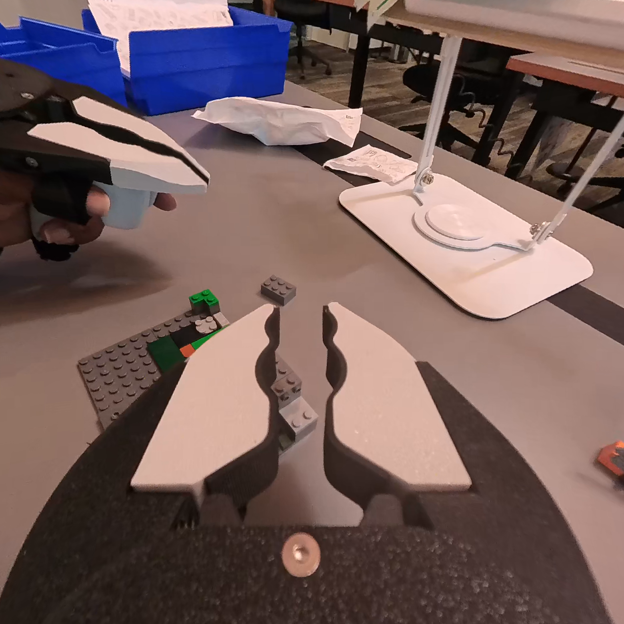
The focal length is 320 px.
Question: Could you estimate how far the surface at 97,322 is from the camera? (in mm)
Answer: 230 mm

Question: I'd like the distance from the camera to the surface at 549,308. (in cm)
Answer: 27.9 cm

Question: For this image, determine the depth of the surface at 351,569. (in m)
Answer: 0.046 m

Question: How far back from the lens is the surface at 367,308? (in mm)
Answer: 261 mm

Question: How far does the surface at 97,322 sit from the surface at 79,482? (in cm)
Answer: 20.4 cm

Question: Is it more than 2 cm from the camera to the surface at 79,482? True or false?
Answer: true

